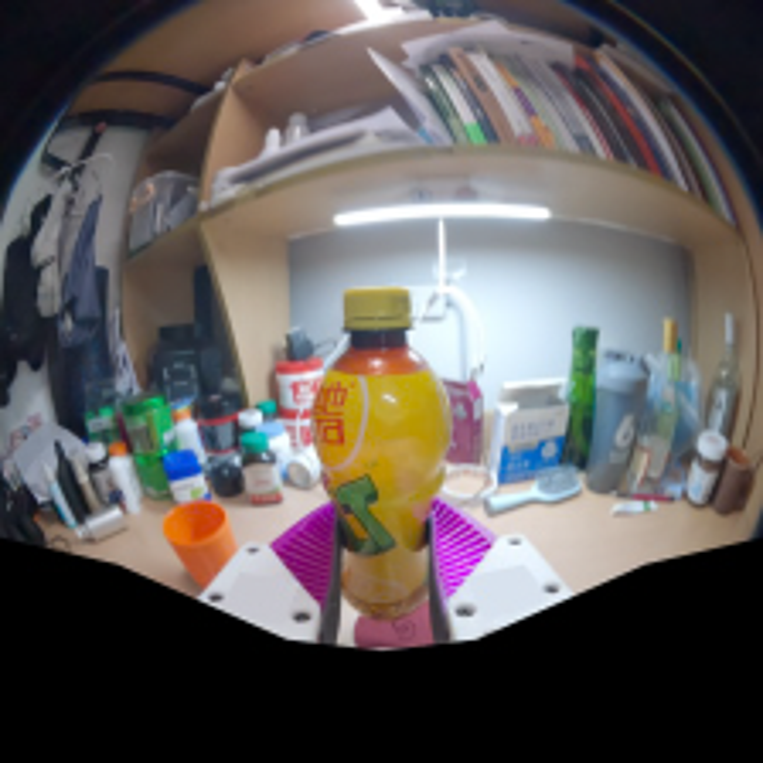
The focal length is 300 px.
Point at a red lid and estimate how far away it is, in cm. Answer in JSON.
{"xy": [315, 362], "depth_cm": 58.5}
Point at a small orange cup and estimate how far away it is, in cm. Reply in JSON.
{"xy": [199, 533], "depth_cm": 24.9}
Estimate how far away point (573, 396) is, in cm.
42.4
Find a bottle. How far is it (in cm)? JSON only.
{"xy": [379, 413], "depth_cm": 8.7}
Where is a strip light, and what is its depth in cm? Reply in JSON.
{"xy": [481, 209], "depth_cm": 33.8}
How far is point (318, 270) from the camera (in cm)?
72.8
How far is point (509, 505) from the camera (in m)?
0.368
